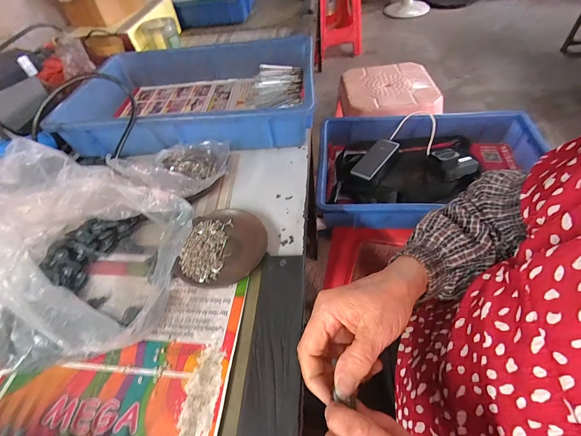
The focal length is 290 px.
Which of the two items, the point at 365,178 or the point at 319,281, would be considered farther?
the point at 319,281

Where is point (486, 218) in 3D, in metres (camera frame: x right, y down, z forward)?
(0.215, 0.001, 0.323)

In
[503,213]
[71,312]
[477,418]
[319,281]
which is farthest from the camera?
[319,281]

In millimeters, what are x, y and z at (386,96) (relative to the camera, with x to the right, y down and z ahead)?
(301, -382, 928)

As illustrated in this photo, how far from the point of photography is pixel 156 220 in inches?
15.42

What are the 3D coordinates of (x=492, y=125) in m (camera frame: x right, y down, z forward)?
(0.440, -0.201, 0.643)

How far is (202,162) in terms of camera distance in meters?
0.473

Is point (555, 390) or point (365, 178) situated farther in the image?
point (365, 178)

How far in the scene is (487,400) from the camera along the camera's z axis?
0.232m

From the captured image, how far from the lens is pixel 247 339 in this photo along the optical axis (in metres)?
0.296

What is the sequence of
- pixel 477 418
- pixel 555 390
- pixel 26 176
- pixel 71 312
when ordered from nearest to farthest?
pixel 555 390, pixel 477 418, pixel 71 312, pixel 26 176

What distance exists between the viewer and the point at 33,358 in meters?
0.291

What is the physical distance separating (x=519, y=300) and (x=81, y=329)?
0.388 metres

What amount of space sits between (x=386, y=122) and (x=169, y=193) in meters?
0.515

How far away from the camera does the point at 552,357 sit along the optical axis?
0.196m

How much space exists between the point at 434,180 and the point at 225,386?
1.750 ft

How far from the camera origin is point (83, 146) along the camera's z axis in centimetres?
50.5

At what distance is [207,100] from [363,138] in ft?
1.245

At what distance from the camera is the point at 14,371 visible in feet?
0.950

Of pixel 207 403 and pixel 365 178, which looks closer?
pixel 207 403

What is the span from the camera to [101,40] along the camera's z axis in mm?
703

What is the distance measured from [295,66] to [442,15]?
2.225 metres

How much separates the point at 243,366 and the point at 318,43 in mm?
2395
